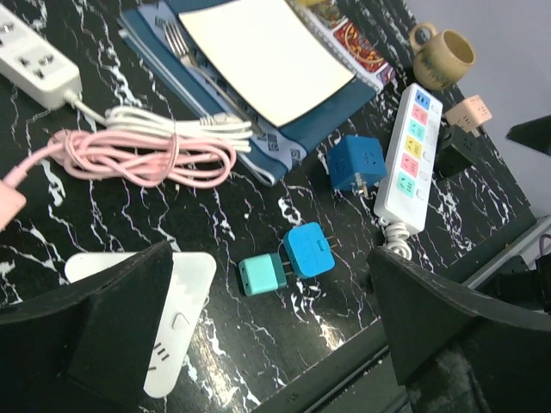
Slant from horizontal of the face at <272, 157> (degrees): 30°
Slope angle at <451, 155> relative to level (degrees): 86°
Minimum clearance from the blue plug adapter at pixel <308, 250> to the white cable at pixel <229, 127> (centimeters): 11 cm
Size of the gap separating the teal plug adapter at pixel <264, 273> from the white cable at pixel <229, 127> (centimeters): 13 cm
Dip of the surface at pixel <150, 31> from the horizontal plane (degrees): 8°
